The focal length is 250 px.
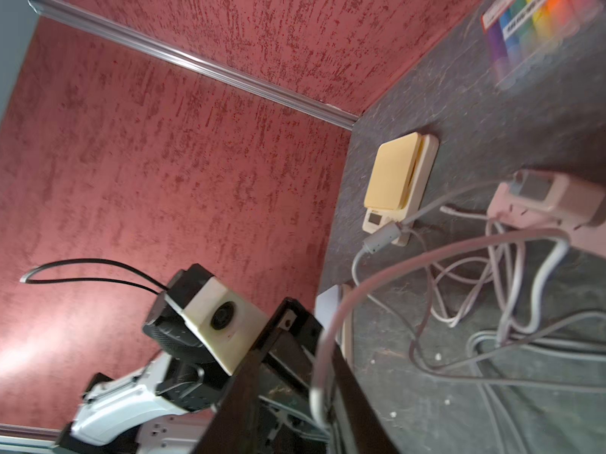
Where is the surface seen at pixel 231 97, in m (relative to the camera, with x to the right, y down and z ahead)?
(-0.222, -0.374, 0.773)

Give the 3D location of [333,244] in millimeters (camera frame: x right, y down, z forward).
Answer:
(85, 46, 749)

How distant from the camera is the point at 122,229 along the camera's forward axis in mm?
681

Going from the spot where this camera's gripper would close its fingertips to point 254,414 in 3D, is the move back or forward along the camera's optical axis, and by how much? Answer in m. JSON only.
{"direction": "back", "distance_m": 0.027}

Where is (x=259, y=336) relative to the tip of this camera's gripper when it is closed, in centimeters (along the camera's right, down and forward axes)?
(-3.0, 3.3, 10.8)

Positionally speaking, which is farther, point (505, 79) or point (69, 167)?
point (69, 167)

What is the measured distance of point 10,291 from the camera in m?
0.610

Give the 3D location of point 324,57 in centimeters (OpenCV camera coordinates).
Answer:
(5.1, -39.3, 63.2)

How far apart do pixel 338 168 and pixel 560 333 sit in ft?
2.289

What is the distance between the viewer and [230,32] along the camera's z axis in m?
0.612

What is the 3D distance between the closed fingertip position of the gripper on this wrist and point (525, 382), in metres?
0.249

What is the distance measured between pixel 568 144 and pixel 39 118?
41.11 inches

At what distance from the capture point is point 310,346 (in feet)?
0.778

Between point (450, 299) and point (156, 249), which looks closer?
point (450, 299)

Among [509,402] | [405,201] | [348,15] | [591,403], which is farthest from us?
[348,15]

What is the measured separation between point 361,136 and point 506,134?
45.9cm

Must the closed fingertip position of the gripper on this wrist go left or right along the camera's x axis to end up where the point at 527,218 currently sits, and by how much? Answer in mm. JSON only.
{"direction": "right", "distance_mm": 207}

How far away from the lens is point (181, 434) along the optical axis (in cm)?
41.2

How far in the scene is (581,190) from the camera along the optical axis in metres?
0.180

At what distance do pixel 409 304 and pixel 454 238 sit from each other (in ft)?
0.371

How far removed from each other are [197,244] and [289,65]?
536 mm

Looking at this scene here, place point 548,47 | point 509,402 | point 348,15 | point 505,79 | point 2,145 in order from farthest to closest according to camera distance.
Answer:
point 2,145 > point 348,15 > point 505,79 > point 548,47 > point 509,402

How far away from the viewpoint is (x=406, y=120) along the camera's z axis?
0.529 metres

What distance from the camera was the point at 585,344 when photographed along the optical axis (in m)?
0.207

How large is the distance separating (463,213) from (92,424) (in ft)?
1.810

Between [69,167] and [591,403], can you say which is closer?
[591,403]

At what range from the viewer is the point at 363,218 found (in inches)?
23.92
